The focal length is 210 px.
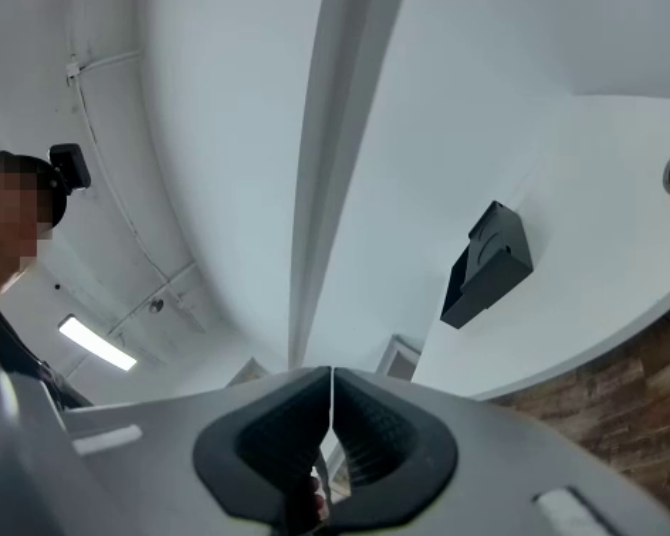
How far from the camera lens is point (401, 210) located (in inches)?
31.36

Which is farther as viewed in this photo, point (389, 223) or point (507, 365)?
point (389, 223)

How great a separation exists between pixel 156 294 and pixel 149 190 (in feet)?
4.353

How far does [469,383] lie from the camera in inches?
13.12

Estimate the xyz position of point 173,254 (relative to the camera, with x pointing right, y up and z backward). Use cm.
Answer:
(-196.6, 16.0, -225.3)

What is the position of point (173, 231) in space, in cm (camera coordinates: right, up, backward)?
(-185.7, 41.4, -211.2)

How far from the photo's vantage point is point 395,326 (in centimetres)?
124.2

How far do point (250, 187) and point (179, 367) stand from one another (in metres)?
3.585

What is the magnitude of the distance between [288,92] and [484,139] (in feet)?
2.065

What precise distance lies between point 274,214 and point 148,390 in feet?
13.180

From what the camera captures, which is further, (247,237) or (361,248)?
(247,237)

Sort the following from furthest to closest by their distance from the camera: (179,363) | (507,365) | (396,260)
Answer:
1. (179,363)
2. (396,260)
3. (507,365)

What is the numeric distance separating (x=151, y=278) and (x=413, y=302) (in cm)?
285.4

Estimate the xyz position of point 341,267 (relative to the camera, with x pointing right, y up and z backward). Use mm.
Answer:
(36, 4, -1195)

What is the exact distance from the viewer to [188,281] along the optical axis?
260.2 centimetres

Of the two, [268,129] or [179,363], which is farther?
[179,363]

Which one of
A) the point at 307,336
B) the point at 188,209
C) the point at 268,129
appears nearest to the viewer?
the point at 268,129

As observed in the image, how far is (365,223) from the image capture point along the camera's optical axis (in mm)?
929

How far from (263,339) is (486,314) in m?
2.713

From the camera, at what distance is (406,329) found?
120.0 centimetres

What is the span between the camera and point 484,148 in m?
0.510

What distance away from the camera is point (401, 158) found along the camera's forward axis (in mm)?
675

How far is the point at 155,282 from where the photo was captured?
2.216 meters
